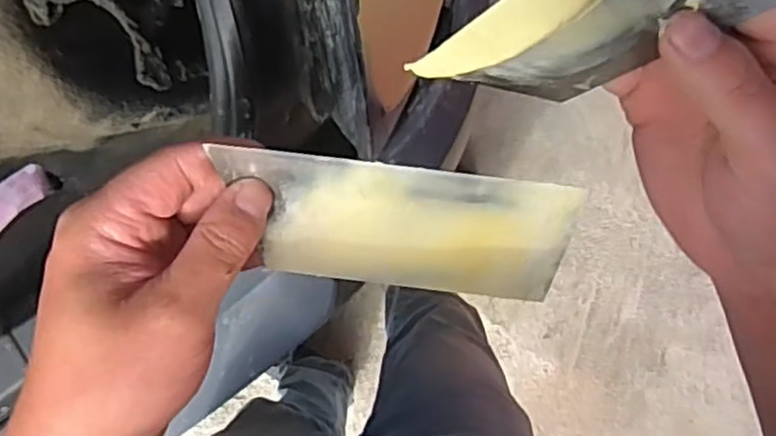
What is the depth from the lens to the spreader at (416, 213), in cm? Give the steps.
Opposite edges: (204, 152), (585, 198)
True size parallel to the image plane ≈ 15.5 cm
Size in the image = sqrt((585 - 204)^2 + (198 - 152)^2) = 384 px
Focal length ≈ 720 px
Depth = focal length * true size / size in the image = 720 * 15.5 / 384 = 29.1 cm
